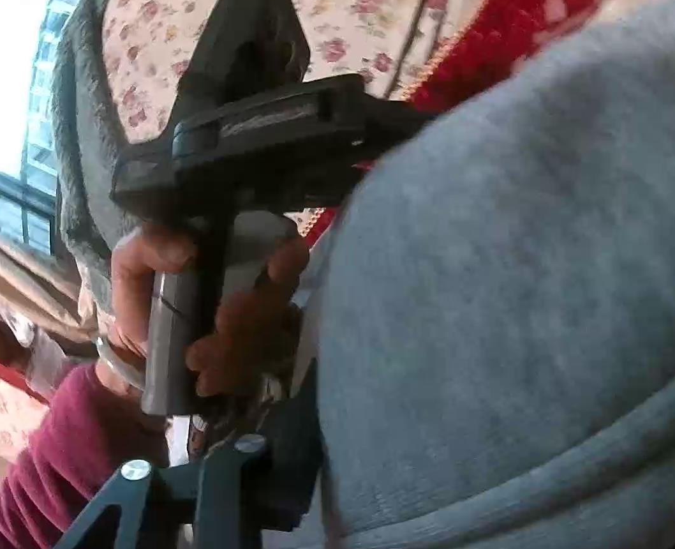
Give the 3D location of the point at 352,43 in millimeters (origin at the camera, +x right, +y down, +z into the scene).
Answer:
(8, -231, 345)

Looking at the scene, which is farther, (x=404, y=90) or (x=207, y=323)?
(x=404, y=90)

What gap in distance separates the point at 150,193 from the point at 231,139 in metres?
0.042

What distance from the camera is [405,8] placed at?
11.93 inches

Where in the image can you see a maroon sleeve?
(14, 516)

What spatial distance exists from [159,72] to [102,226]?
323mm

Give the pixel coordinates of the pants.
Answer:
[577,274]

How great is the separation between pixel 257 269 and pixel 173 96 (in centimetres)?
44.1

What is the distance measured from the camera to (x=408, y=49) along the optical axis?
32.1 centimetres

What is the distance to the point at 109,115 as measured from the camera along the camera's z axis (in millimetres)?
517

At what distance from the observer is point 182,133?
0.414ft

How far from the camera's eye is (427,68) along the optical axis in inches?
12.67

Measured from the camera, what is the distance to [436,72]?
1.038ft

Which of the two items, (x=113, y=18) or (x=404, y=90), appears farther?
(x=113, y=18)

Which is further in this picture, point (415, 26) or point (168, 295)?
point (415, 26)

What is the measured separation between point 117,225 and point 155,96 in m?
0.240

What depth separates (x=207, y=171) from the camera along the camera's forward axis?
128 mm

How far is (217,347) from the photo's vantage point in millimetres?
166

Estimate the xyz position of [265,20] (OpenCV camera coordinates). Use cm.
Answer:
(-3.6, -11.3, 14.8)
